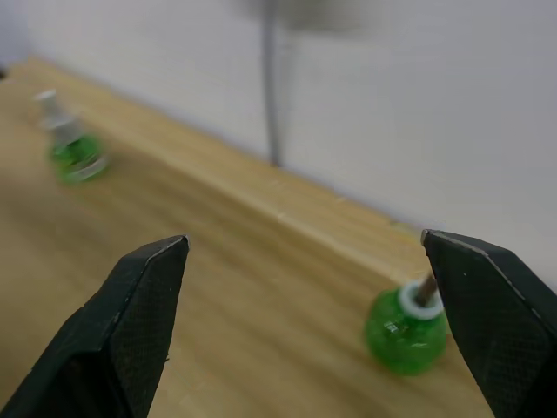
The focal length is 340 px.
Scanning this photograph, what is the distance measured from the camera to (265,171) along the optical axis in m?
0.32

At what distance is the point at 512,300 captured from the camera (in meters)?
0.07

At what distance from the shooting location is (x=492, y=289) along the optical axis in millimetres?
71

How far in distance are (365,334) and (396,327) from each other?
35 mm

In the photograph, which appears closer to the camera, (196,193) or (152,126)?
(196,193)

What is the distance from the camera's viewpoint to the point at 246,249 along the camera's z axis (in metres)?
0.26

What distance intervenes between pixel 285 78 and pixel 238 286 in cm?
15.8

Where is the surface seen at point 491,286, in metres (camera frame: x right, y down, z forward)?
(0.045, 0.016, 0.071)

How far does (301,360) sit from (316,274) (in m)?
0.06

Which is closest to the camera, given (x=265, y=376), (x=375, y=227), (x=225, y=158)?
(x=265, y=376)

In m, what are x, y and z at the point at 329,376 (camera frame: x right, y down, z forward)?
(0.029, 0.094, 0.192)

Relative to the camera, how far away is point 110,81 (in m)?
0.43

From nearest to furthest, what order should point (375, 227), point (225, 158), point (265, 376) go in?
point (265, 376)
point (375, 227)
point (225, 158)

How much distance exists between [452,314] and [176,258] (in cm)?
7.4

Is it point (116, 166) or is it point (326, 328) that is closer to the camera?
point (326, 328)

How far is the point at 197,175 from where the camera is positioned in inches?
12.41

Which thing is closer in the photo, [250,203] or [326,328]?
[326,328]

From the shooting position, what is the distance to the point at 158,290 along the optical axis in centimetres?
8.0

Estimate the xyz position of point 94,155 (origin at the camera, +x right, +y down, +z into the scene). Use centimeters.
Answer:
(-16.8, -5.0, 30.9)

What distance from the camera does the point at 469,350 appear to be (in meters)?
0.08

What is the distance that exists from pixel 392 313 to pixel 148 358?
0.14m

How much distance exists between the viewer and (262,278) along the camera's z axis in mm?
238

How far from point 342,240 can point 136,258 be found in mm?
202
